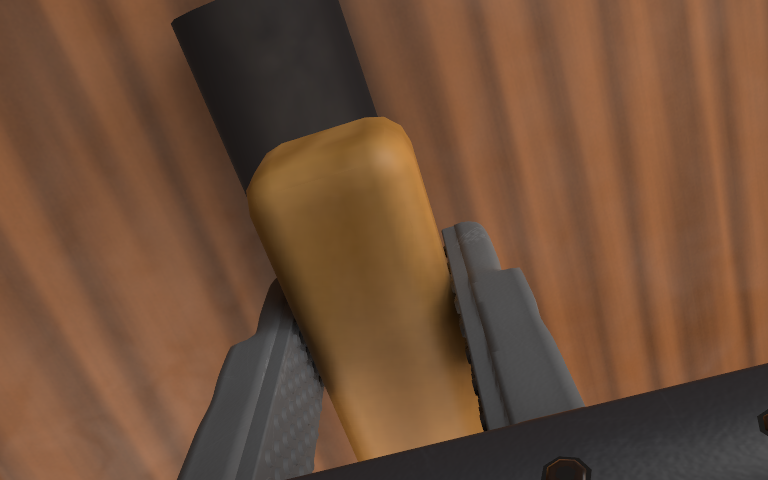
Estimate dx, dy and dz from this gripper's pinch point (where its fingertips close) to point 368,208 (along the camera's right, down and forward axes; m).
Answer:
(-0.003, -0.017, -0.044)

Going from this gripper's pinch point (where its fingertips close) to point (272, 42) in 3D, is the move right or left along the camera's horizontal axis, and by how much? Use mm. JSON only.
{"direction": "left", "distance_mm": 43}

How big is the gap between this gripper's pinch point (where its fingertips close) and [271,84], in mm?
117

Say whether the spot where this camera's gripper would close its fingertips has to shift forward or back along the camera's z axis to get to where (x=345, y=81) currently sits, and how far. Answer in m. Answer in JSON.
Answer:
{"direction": "forward", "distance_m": 0.094}

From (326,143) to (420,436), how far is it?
0.069 metres

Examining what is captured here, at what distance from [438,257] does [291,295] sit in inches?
1.23

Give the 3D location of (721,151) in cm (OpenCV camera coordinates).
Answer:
(21.7, -5.7, 38.2)

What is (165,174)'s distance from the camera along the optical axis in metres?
0.303

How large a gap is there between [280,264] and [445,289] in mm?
34

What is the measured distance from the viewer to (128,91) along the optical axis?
11.33 inches

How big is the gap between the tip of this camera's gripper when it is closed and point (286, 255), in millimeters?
44

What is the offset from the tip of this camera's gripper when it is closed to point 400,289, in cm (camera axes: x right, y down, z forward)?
(0.3, -0.1, -3.6)

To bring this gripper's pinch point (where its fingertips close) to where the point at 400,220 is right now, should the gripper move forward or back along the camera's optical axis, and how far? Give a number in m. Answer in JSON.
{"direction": "back", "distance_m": 0.042}

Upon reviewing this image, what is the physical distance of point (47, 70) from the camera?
0.277 metres

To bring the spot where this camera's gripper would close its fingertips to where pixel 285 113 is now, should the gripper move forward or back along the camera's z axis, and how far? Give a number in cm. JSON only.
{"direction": "forward", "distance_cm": 8.4}

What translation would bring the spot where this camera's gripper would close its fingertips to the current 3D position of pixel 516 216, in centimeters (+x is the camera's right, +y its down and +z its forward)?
(8.0, -2.5, 20.3)

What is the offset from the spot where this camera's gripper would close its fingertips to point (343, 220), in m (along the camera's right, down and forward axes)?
(-0.008, -0.014, -0.042)

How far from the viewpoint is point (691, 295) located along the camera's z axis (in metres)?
0.408

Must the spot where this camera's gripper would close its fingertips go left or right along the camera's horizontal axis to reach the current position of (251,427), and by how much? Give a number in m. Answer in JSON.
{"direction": "left", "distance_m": 0.023}

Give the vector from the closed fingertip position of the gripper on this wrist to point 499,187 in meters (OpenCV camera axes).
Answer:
(0.068, -0.042, 0.195)
